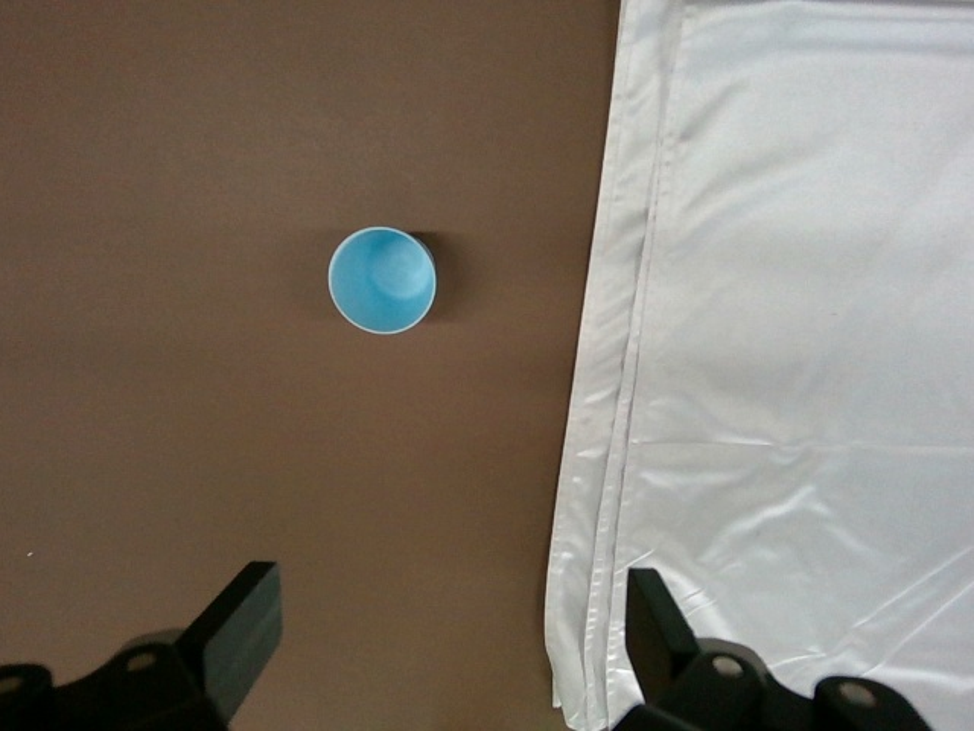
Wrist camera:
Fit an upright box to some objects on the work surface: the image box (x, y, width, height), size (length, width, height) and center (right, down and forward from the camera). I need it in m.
blue cup: [329, 227, 108, 108], [0.078, 0.069, 0.062], [-0.080, -0.069, 0.470] m

